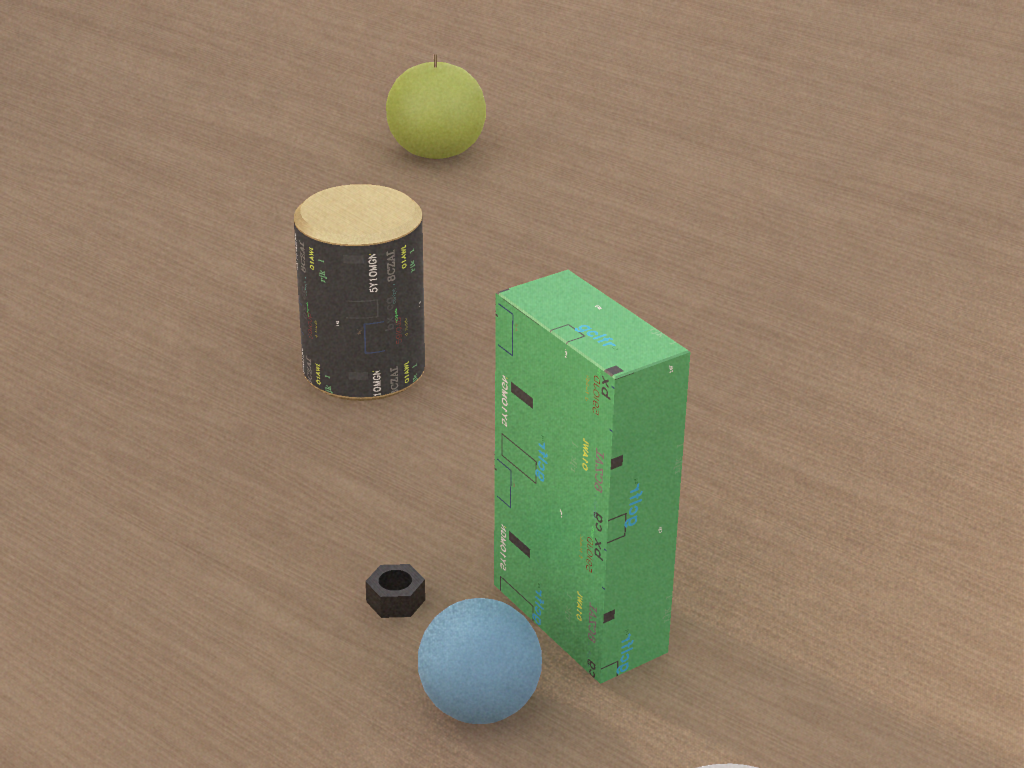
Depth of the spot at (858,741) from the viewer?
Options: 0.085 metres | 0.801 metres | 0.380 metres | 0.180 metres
0.801 metres
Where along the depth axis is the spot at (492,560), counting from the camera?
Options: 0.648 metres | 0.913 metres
0.913 metres
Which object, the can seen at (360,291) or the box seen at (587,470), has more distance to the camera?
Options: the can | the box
the can
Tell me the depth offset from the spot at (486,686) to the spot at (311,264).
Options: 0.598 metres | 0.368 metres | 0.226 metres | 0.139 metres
0.226 metres
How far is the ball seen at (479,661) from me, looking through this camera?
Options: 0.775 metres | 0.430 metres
0.775 metres
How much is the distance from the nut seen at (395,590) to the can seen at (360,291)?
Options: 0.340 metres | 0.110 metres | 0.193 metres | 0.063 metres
0.193 metres
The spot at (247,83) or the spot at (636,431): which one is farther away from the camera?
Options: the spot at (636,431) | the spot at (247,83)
the spot at (247,83)
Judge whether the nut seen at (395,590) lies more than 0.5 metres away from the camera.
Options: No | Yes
Yes
